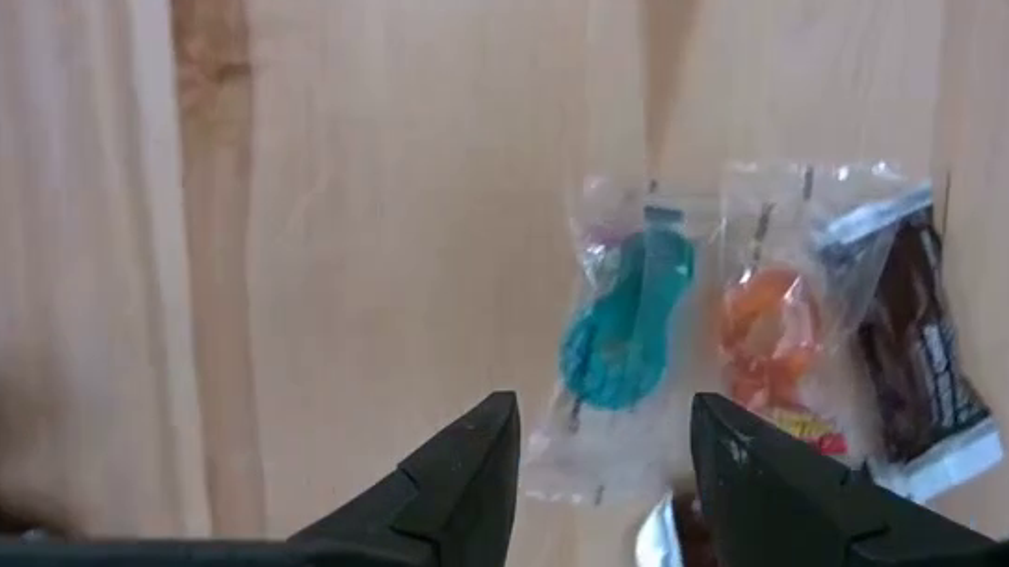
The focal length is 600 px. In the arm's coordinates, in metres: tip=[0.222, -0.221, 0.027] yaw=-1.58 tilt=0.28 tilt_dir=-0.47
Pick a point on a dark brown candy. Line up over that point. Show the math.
Dark brown candy: pixel (917, 352)
Where the gripper would land: (582, 384)
Offset right in the image ≈ 0.084 m
Offset up in the image ≈ 0.007 m
Image right, in the arm's axes = (cos(yaw), sin(yaw)) = (cos(-1.58), sin(-1.58)) = (-0.009, -1.000)
Image up, in the arm's axes = (-sin(yaw), cos(yaw)) = (1.000, -0.009)
Move = offset right × image right + offset up × image up = 0.084 × (-0.009, -1.000) + 0.007 × (1.000, -0.009) = (0.006, -0.084) m
Goal = tip + move = (0.222, -0.221) + (0.006, -0.084) = (0.228, -0.305) m
Distance to move = √(0.006² + (-0.084)²) = 0.084 m
Lined up before the move (within 0.02 m)? 0.084 ≥ 0.02, so no
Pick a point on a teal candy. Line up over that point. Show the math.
Teal candy: pixel (623, 324)
Where the gripper would land: (582, 384)
Offset right in the image ≈ 0.010 m
Offset up in the image ≈ 0.014 m
Image right, in the arm's axes = (cos(yaw), sin(yaw)) = (cos(-1.58), sin(-1.58)) = (-0.009, -1.000)
Image up, in the arm's axes = (-sin(yaw), cos(yaw)) = (1.000, -0.009)
Move = offset right × image right + offset up × image up = 0.010 × (-0.009, -1.000) + 0.014 × (1.000, -0.009) = (0.014, -0.010) m
Goal = tip + move = (0.222, -0.221) + (0.014, -0.010) = (0.236, -0.231) m
Distance to move = √(0.014² + (-0.010)²) = 0.017 m
Lined up before the move (within 0.02 m)? 0.017 < 0.02, so yes
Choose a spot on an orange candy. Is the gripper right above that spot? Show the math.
Orange candy: pixel (773, 344)
Where the gripper would land: (582, 384)
Offset right in the image ≈ 0.048 m
Offset up in the image ≈ 0.008 m
Image right, in the arm's axes = (cos(yaw), sin(yaw)) = (cos(-1.58), sin(-1.58)) = (-0.009, -1.000)
Image up, in the arm's axes = (-sin(yaw), cos(yaw)) = (1.000, -0.009)
Move = offset right × image right + offset up × image up = 0.048 × (-0.009, -1.000) + 0.008 × (1.000, -0.009) = (0.008, -0.048) m
Goal = tip + move = (0.222, -0.221) + (0.008, -0.048) = (0.230, -0.269) m
Distance to move = √(0.008² + (-0.048)²) = 0.049 m
Lined up (within 0.02 m)? 0.049 ≥ 0.02, so no
